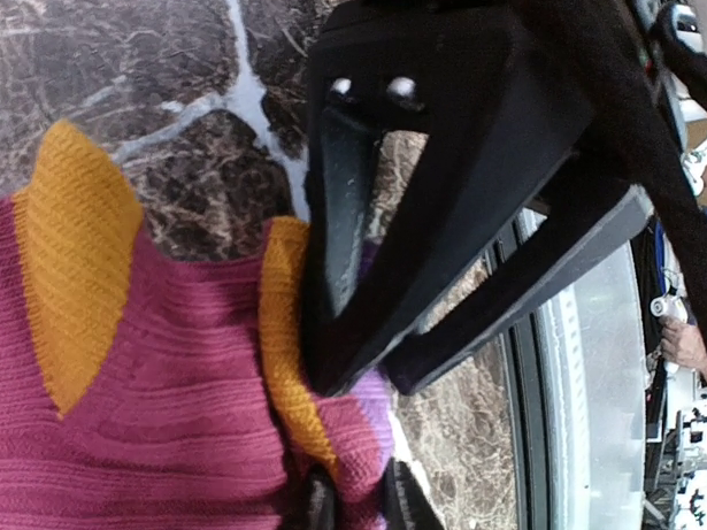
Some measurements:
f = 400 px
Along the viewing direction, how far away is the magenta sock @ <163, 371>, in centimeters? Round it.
7
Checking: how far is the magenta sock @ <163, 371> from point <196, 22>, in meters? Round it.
0.10
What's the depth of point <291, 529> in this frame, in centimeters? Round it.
6
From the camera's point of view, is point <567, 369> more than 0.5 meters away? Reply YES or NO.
NO.
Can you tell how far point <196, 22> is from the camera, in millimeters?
96
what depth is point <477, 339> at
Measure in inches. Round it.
3
